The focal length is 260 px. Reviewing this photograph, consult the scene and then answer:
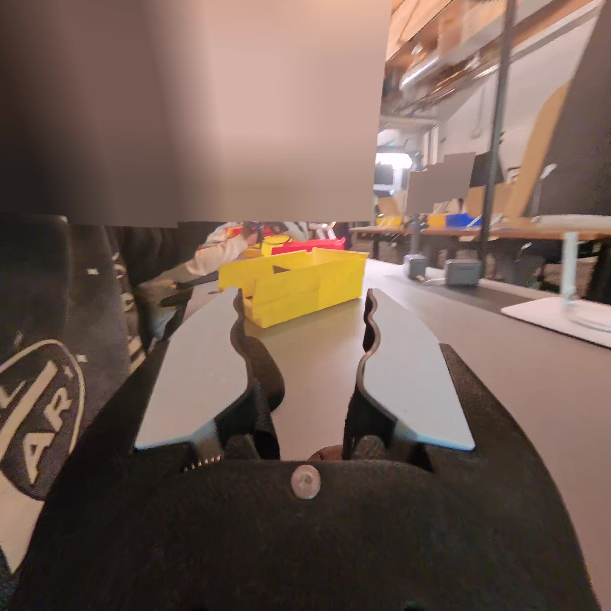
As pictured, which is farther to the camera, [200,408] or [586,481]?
[586,481]

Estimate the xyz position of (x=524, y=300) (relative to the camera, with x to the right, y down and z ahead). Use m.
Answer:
(0.446, -0.009, 0.521)

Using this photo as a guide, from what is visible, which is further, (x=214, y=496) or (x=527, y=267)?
(x=527, y=267)

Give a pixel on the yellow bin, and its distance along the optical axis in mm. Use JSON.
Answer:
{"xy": [297, 281], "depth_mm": 483}

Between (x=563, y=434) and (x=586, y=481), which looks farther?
(x=563, y=434)

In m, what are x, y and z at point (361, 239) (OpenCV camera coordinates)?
(0.745, -0.885, 3.420)

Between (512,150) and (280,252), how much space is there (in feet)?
16.553

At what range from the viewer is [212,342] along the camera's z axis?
89 millimetres

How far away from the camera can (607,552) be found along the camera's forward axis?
0.488 ft

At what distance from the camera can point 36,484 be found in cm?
15.8

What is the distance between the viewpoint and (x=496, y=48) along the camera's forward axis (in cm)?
322.9

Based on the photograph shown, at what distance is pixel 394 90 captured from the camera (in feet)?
14.961

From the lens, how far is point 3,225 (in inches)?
6.41

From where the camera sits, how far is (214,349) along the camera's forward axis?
3.39 inches

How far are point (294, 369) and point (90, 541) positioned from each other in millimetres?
309

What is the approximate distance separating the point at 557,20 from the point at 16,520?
5.832 meters

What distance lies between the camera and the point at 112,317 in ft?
0.792

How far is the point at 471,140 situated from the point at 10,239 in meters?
6.285
